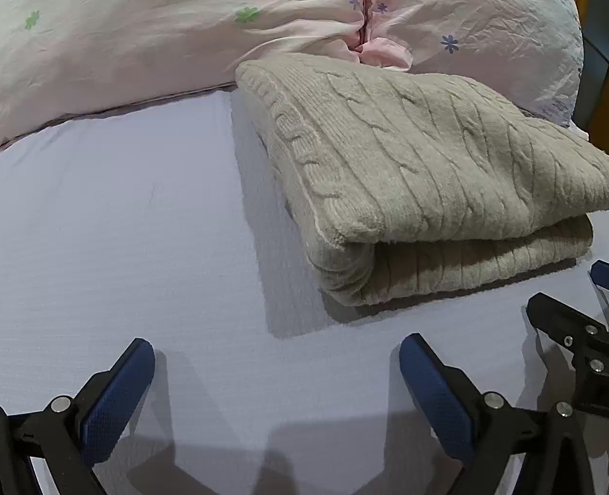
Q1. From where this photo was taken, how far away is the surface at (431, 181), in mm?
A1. The camera is 97mm from the surface at (431, 181).

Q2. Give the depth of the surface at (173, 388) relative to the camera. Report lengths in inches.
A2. Maybe 3.7in.

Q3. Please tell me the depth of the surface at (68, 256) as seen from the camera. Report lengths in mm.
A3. Roughly 125mm.

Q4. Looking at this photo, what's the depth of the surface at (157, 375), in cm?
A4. Depth: 9.6cm.

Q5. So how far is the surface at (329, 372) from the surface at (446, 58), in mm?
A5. Roughly 369mm in a straight line.

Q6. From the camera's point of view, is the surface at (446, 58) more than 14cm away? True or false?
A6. True

